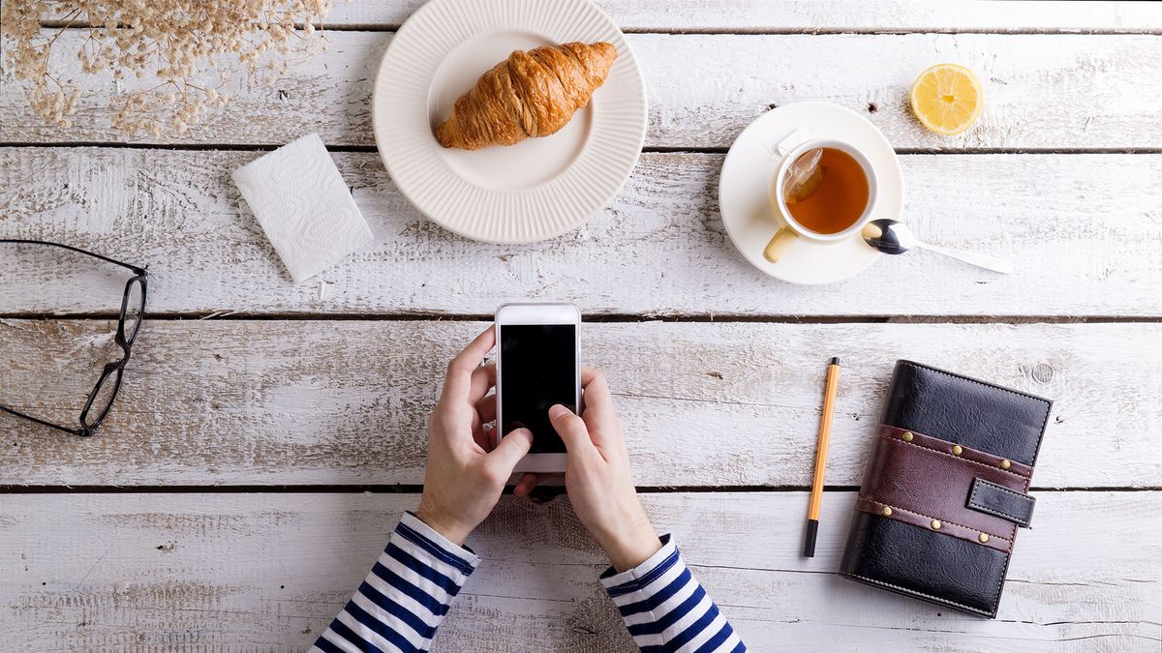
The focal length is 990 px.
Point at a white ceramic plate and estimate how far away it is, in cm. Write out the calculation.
Location: (760, 174)
Edge pixels: (760, 267), (846, 109)
Span in the image = √((846 − 760)² + (267 − 109)²) = 180 px
Actual span ≈ 15.0 cm
Distance from the camera = focal length × actual span ÷ span in the image = 990 × 15.0 ÷ 180 = 82.5 cm
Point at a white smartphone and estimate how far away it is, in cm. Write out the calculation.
Location: (536, 375)
Edge pixels: (535, 471), (538, 304)
Span in the image = √((538 − 535)² + (471 − 304)²) = 167 px
Actual span ≈ 12.9 cm
Distance from the camera = focal length × actual span ÷ span in the image = 990 × 12.9 ÷ 167 = 76.5 cm
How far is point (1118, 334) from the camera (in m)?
0.852
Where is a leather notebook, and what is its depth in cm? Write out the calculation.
Location: (945, 489)
Edge pixels: (917, 597), (972, 379)
Span in the image = √((972 − 917)² + (597 − 379)²) = 225 px
Actual span ≈ 18.5 cm
Distance from the camera = focal length × actual span ÷ span in the image = 990 × 18.5 ÷ 225 = 81.4 cm
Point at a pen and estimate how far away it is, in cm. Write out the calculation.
Location: (821, 458)
Edge pixels: (808, 555), (836, 358)
Span in the image = √((836 − 808)² + (555 − 358)²) = 199 px
Actual span ≈ 16.8 cm
Distance from the camera = focal length × actual span ÷ span in the image = 990 × 16.8 ÷ 199 = 83.6 cm
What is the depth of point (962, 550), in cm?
80.4
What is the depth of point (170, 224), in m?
0.831
